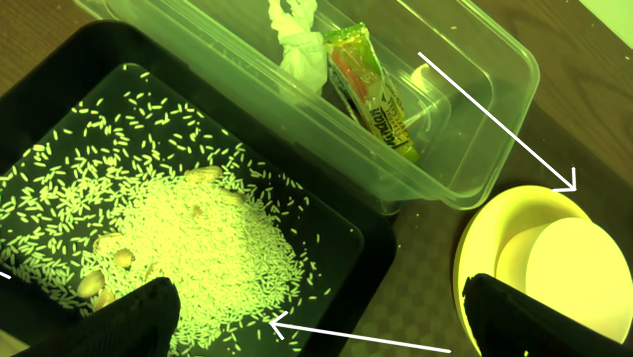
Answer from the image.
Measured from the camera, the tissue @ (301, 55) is 0.252 meters away.
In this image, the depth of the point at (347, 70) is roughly 0.275 meters.
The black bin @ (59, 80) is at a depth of 0.216 meters.
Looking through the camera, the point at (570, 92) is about 0.382 meters away.
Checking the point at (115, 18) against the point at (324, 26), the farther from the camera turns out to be the point at (324, 26).
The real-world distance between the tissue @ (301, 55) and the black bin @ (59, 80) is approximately 0.169 meters.
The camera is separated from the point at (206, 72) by 0.228 meters.
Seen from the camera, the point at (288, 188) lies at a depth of 0.268 meters.
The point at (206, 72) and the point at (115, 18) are 0.094 meters apart.
